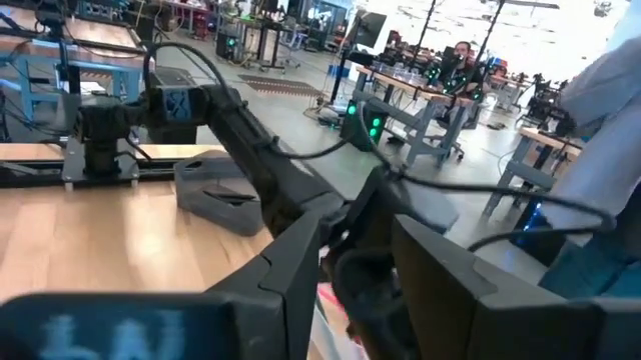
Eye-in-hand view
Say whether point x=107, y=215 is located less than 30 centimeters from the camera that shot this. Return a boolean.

False

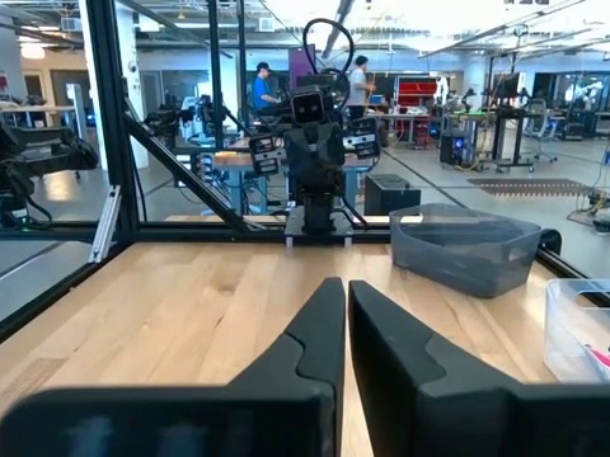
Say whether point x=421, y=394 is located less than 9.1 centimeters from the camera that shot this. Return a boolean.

True

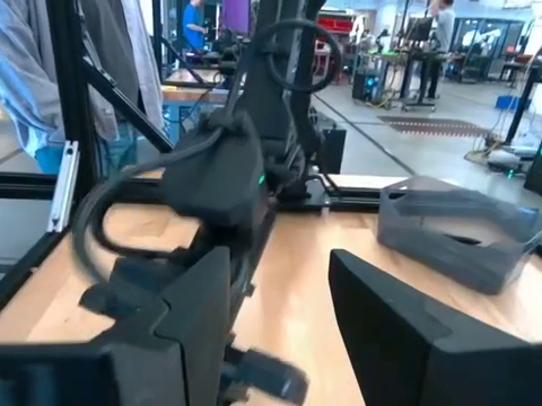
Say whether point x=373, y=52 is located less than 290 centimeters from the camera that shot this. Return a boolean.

False

